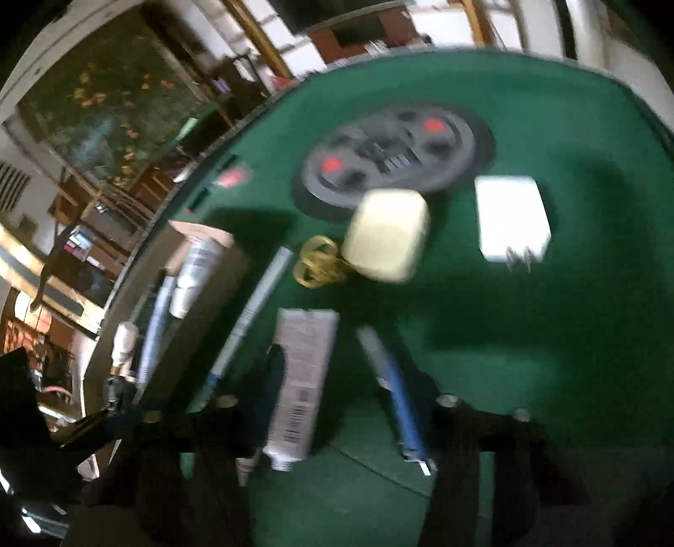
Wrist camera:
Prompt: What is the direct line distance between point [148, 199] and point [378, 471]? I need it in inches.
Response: 126.3 inches

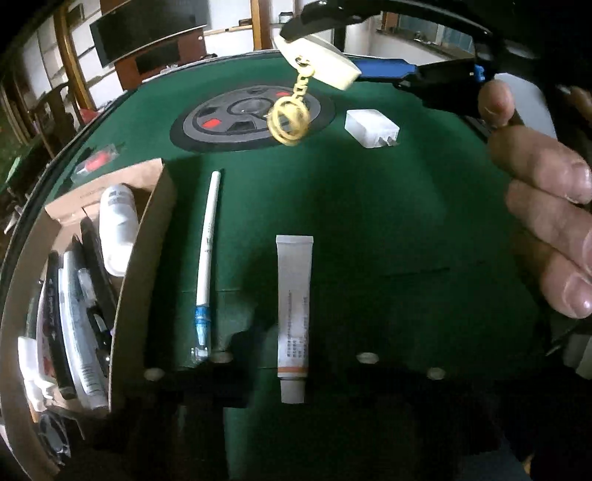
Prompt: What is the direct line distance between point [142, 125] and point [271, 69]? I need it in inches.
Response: 11.7 inches

